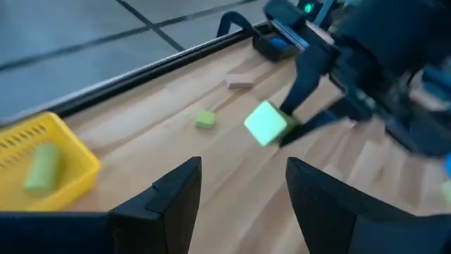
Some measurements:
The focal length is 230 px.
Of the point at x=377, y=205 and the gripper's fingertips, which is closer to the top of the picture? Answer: the gripper's fingertips
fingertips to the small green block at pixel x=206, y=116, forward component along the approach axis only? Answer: 12.1 inches
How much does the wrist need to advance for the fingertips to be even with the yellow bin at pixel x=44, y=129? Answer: 7.3 inches
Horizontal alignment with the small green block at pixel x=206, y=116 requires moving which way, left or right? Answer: left
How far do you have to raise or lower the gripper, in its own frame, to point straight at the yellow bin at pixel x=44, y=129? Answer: down: 1.9 inches
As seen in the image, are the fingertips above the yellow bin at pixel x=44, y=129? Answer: no
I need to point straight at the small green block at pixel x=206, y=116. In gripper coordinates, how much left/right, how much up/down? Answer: left: 2.0 inches, down: 2.7 inches
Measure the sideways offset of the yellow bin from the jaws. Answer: left: 10.0 inches
